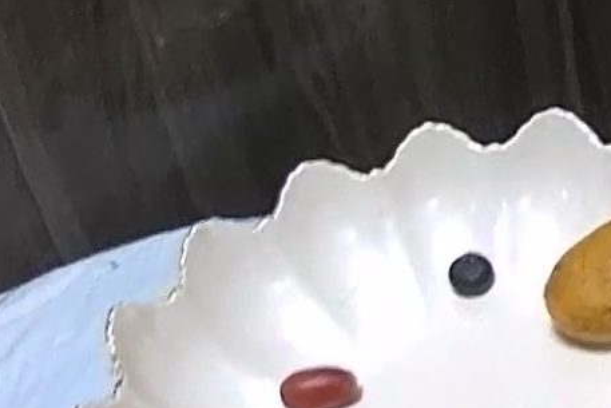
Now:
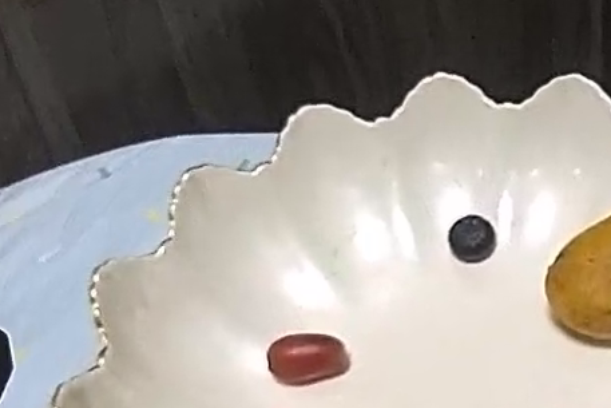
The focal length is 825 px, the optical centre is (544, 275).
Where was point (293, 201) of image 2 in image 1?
[296, 251]
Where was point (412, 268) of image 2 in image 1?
[416, 305]
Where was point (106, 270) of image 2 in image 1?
[120, 311]
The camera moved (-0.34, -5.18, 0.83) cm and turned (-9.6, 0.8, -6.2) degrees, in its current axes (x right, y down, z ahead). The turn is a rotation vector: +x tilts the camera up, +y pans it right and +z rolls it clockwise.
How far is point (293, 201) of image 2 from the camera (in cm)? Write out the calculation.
Match in image 1: (296, 251)
Lens distortion: too large to triangulate
Depth ≈ 35.8 cm
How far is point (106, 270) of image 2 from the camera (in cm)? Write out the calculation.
Match in image 1: (120, 311)
Lens distortion: too large to triangulate
Depth ≈ 28.7 cm
